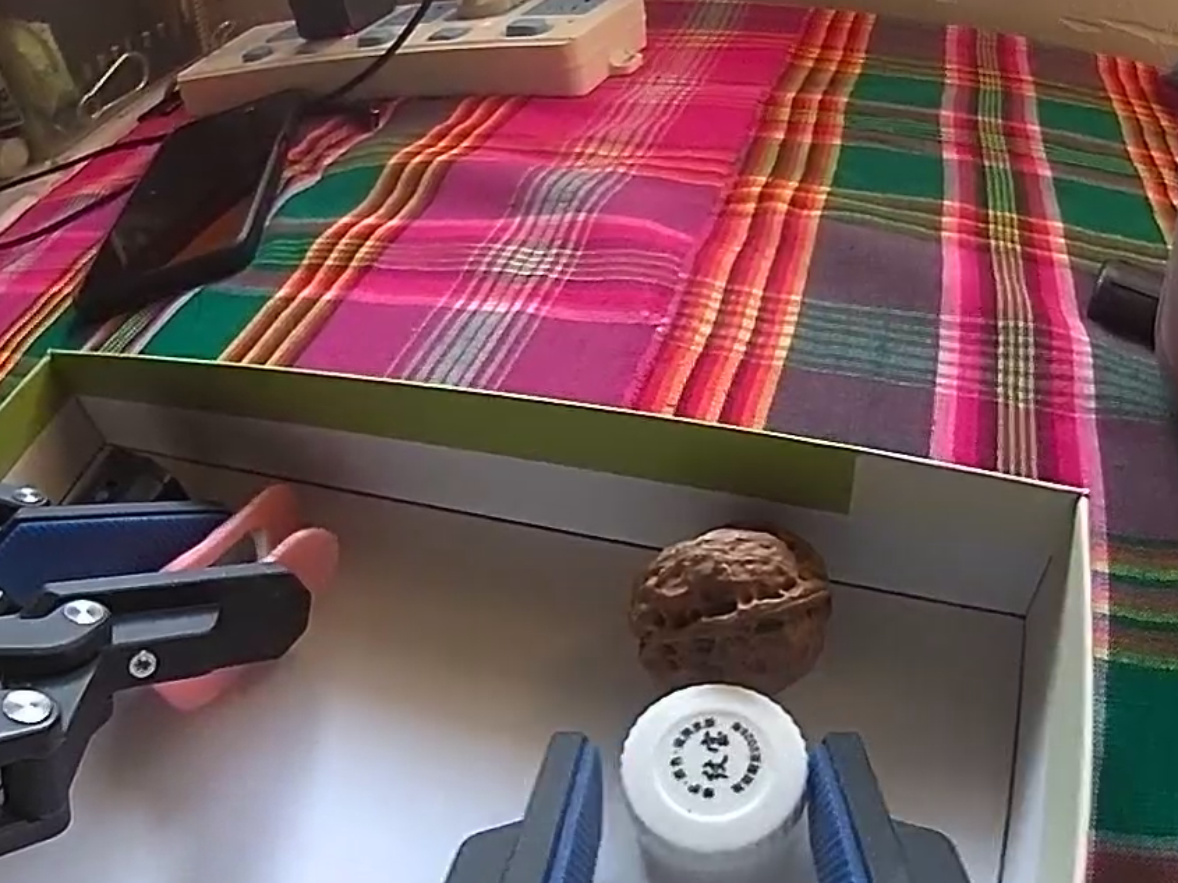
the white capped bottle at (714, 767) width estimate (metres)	0.026
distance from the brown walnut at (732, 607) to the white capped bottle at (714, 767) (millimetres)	24
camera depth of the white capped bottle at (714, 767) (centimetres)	11.5
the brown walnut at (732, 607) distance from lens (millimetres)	127
